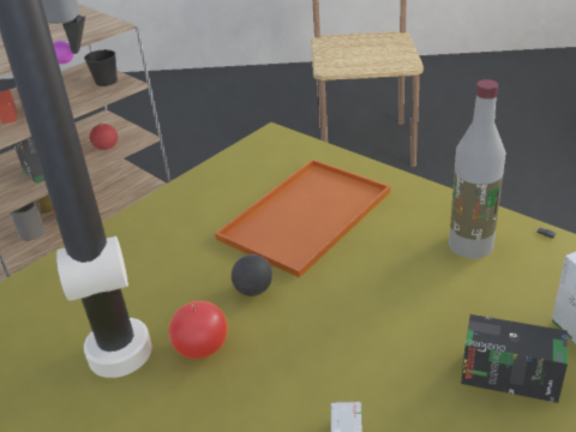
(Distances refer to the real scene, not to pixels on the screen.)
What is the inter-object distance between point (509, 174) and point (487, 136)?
186.8 cm

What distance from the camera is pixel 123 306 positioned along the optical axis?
36.20 inches

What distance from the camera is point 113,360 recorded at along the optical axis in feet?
3.05

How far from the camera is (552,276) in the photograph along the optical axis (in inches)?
40.62

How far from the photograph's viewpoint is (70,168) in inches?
31.67

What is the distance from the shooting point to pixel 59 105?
2.551 feet

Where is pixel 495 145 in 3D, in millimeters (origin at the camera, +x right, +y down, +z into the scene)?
(313, -106, 968)

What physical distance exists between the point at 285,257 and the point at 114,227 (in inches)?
13.17

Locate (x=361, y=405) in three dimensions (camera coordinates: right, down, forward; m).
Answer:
(0.098, 0.249, 0.872)

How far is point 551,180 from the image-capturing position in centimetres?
265.8

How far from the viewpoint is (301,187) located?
1286 mm

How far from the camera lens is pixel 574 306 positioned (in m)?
0.90

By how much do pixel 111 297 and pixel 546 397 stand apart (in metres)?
0.58

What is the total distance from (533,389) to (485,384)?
61 millimetres

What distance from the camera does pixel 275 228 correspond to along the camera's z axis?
1188 mm

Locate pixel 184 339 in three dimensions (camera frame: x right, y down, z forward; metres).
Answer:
(-0.140, 0.167, 0.919)
